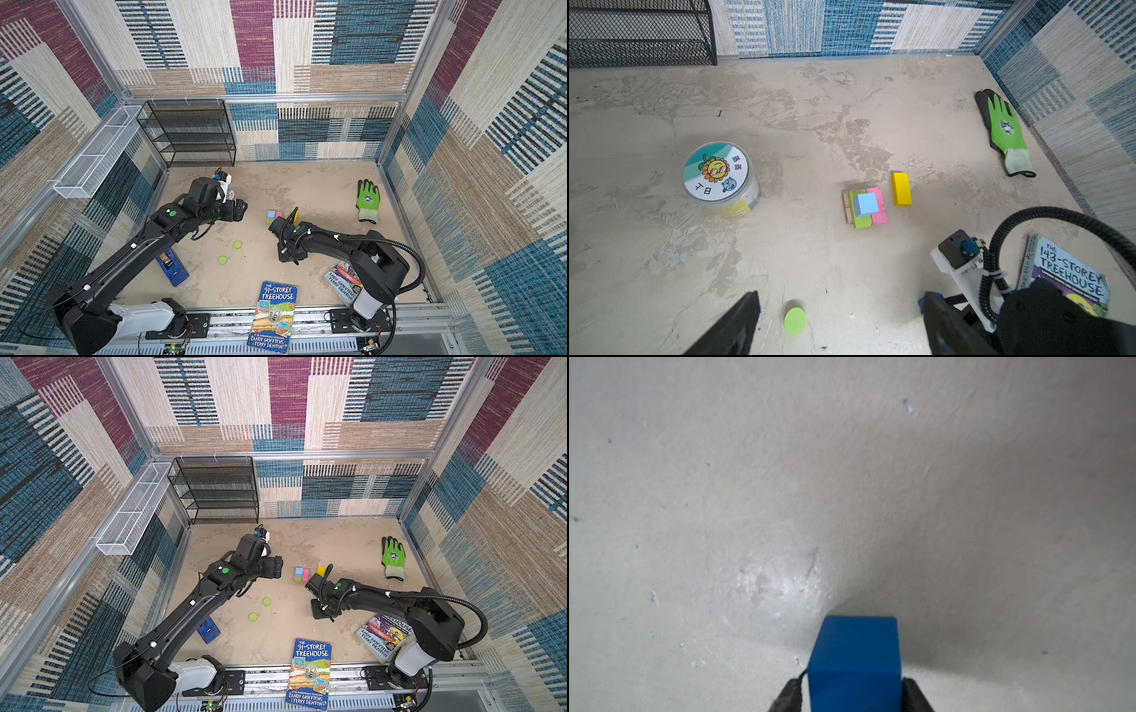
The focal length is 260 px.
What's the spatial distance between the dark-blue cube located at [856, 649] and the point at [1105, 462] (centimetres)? About 10.0 centimetres
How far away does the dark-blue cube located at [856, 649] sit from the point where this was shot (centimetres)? About 8.8 centimetres
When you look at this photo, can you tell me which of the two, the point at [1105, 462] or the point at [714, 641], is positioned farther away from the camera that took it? The point at [714, 641]
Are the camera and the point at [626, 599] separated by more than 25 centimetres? No
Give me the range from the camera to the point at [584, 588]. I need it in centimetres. About 12.0 centimetres
